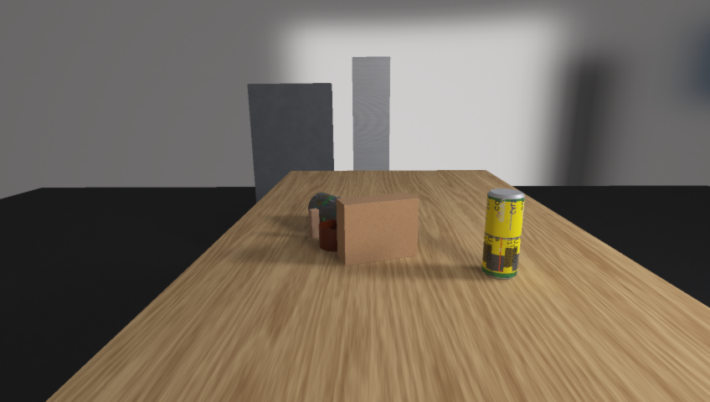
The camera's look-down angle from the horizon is 15°.
